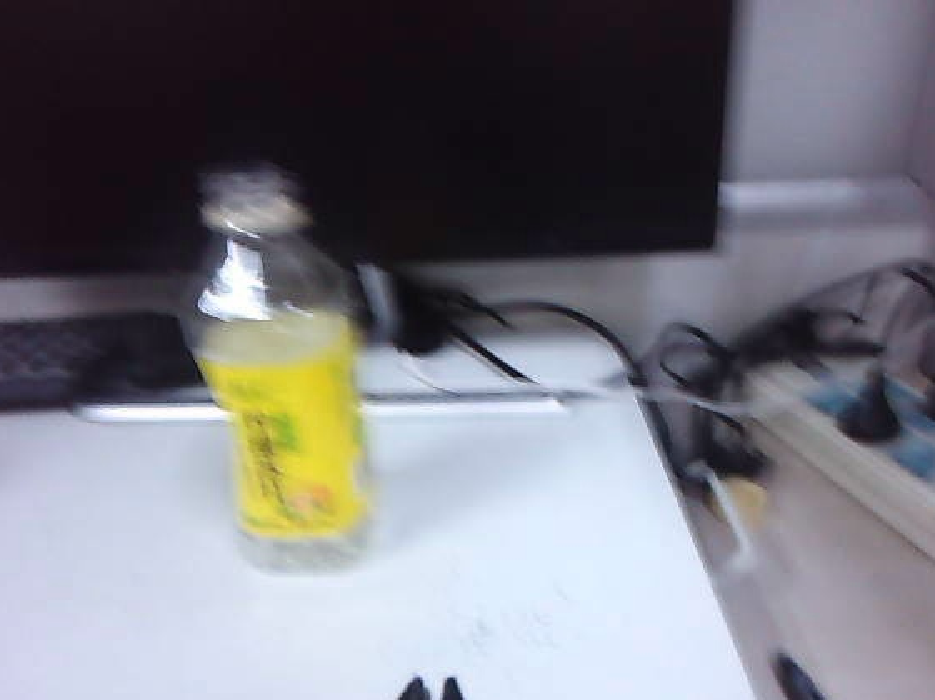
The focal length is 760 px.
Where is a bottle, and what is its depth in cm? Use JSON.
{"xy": [269, 325], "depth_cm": 28.2}
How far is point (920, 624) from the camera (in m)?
0.368
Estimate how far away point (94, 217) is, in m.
0.486
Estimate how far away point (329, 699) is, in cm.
27.2
